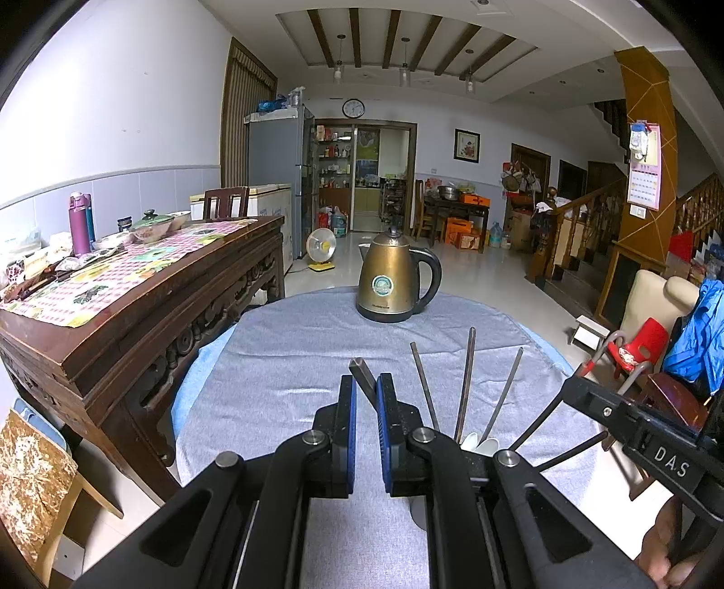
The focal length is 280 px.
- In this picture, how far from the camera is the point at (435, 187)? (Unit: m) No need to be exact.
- ~4.18 m
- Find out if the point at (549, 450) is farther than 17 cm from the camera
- Yes
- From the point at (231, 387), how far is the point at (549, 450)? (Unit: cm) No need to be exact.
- ~57 cm
